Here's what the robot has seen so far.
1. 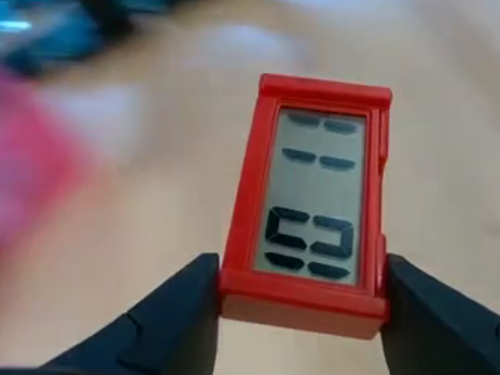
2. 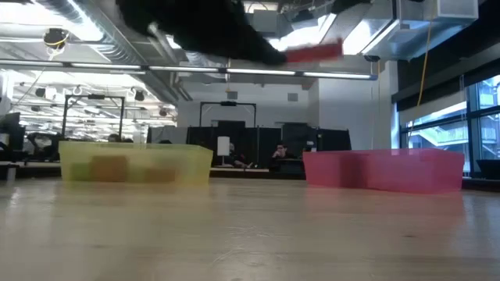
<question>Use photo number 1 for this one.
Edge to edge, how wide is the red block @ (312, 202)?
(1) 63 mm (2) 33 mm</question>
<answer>2</answer>
